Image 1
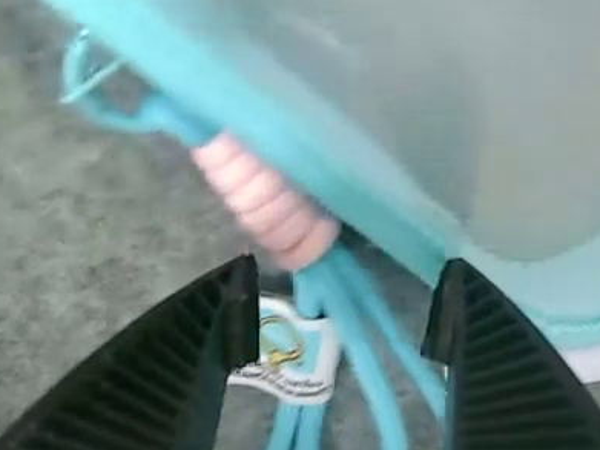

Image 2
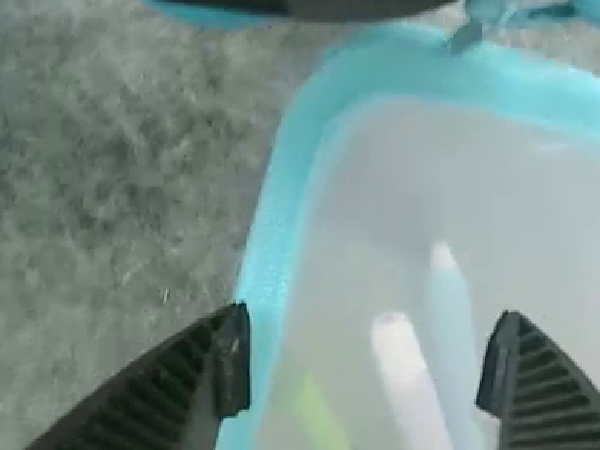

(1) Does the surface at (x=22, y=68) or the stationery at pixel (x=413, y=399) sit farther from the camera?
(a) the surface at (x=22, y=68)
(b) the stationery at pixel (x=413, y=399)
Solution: (b) the stationery at pixel (x=413, y=399)
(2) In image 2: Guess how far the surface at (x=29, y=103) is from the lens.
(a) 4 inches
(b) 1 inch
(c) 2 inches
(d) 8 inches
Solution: (d) 8 inches
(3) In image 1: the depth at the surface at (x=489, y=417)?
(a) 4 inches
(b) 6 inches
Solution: (a) 4 inches
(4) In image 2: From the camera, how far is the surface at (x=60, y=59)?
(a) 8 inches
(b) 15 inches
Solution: (a) 8 inches
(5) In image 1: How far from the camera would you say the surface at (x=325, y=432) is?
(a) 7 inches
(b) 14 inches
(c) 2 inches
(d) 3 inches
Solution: (a) 7 inches
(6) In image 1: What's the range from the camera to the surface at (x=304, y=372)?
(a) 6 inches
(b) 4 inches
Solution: (a) 6 inches
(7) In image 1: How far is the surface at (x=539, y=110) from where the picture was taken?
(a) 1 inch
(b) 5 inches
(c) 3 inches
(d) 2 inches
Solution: (b) 5 inches
